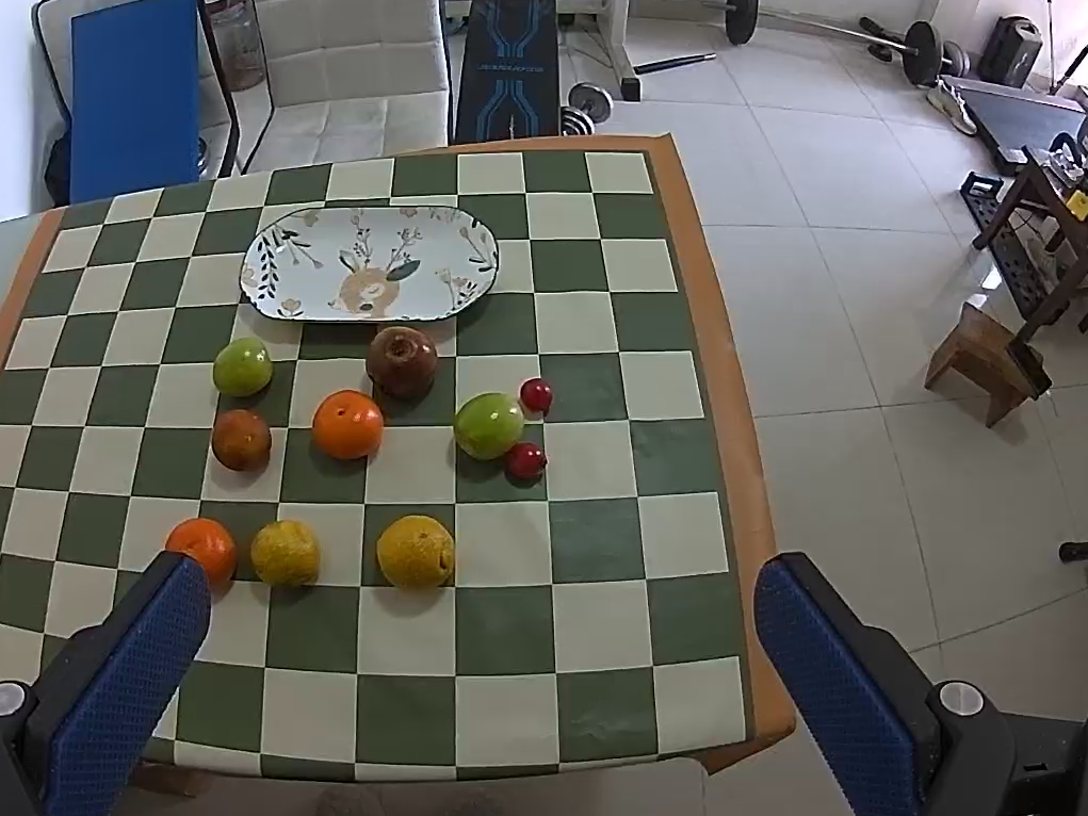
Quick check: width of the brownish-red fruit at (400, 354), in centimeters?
Somewhere near 6.4 centimeters.
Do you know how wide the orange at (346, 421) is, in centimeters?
That'd be about 6.3 centimeters.
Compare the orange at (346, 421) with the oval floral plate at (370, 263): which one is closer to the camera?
The orange is nearer the lens.
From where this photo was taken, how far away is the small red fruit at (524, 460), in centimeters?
56.4 centimeters or so.
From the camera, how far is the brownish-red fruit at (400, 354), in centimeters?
That's 59.0 centimeters.
